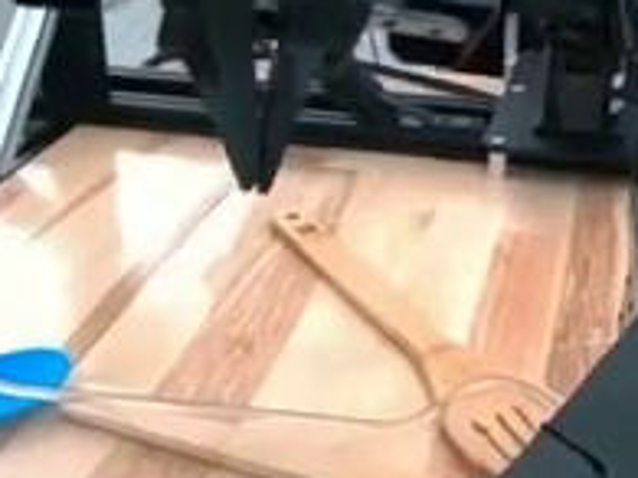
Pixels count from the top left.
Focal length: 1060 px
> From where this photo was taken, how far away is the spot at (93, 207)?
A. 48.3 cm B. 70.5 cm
B.
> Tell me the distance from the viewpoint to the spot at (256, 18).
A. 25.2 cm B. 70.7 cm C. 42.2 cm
C.
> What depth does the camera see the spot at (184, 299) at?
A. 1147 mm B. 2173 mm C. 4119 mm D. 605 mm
D.
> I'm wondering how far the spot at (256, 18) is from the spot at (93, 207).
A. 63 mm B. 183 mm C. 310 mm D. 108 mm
C.
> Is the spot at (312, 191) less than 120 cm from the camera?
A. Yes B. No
A.
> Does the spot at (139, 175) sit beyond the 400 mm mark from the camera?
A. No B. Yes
B.
